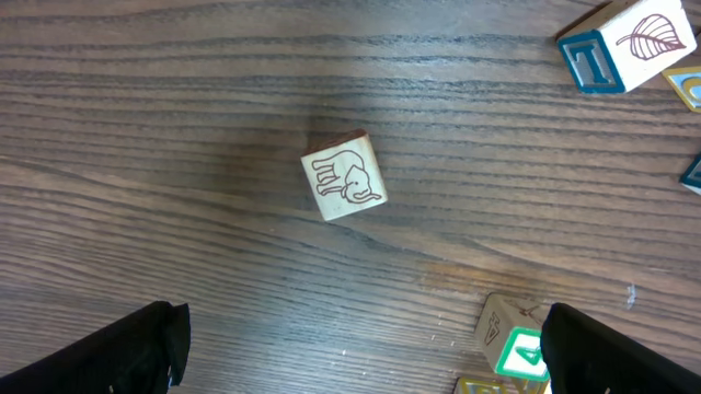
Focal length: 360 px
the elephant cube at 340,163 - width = 29 millimetres
